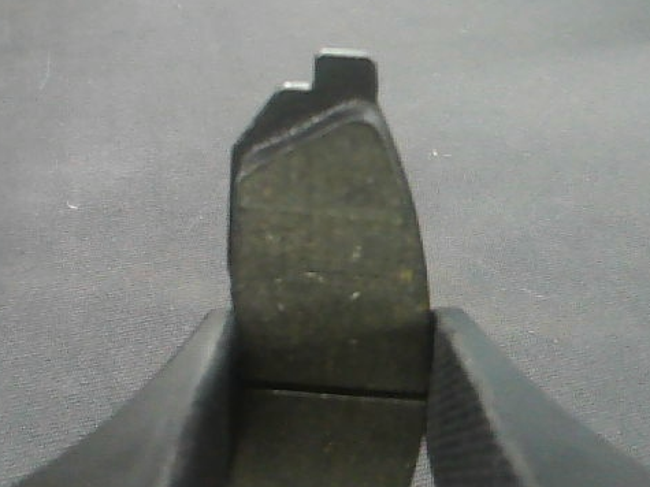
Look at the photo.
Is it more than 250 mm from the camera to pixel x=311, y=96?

no

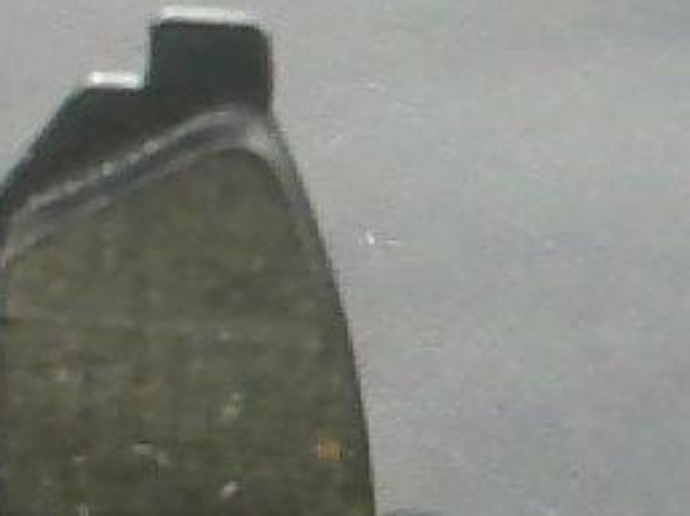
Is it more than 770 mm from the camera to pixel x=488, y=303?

no

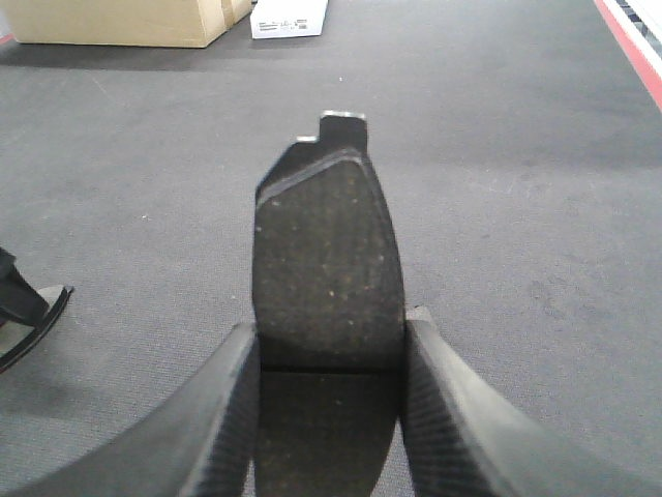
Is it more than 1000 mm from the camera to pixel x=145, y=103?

no

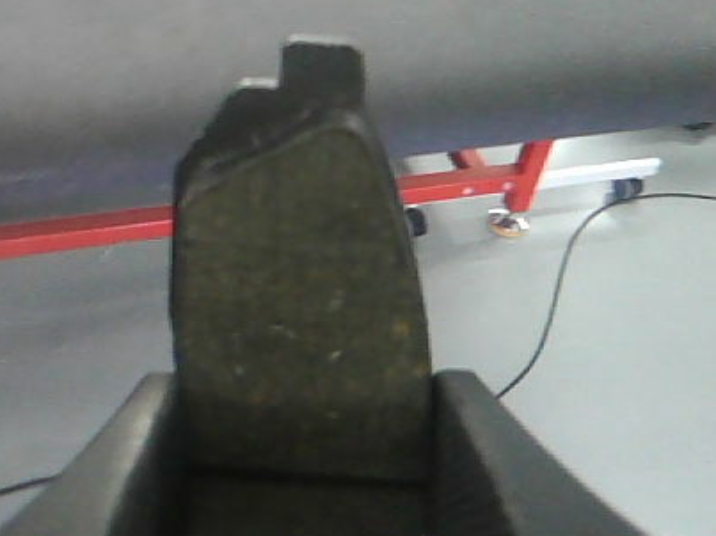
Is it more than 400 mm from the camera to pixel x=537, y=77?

yes

